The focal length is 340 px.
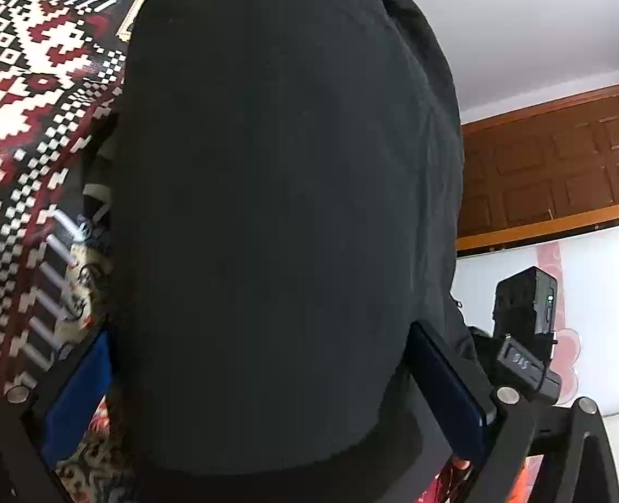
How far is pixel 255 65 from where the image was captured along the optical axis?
8.2 cm

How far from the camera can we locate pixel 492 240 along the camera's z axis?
1.180m

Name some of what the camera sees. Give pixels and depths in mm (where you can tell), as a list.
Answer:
- wooden door (587,162)
- black jacket (277,215): 84 mm

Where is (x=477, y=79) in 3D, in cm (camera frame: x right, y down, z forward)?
(104.5, -98.5, 161.9)

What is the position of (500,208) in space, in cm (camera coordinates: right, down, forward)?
(112.2, -22.4, 171.3)

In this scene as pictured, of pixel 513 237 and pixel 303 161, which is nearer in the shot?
pixel 303 161

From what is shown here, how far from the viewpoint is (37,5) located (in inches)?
3.62

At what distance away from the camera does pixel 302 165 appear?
0.086 meters

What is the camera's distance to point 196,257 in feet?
0.267

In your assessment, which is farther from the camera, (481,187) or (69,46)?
(481,187)

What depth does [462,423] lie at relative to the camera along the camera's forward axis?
7.4 centimetres

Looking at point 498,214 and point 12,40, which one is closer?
point 12,40

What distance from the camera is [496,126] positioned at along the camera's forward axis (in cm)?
180.6

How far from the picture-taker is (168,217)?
0.081 m

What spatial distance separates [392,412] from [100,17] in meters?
0.225

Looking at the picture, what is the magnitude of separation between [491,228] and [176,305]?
196.9cm

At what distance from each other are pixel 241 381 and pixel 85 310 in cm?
5.9

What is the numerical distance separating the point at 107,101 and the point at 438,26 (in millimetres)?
1714
